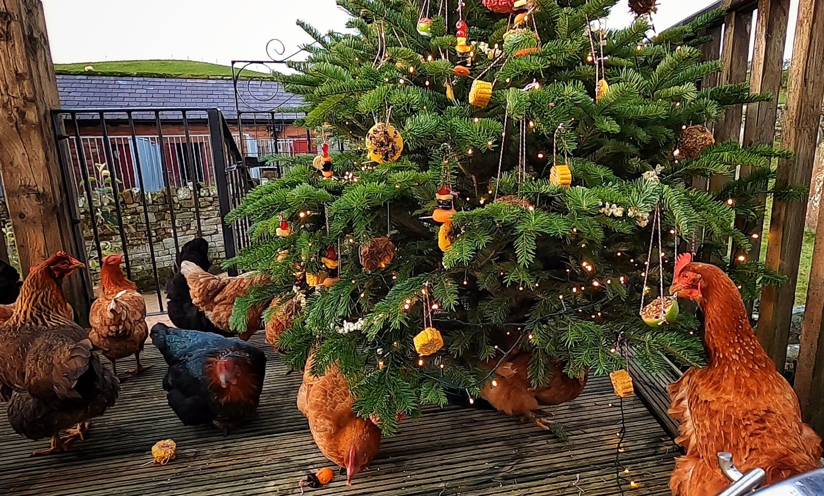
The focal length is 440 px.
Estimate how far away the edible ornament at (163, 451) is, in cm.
154.6
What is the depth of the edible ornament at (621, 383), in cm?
116.3
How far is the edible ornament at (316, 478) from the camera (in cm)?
140.8
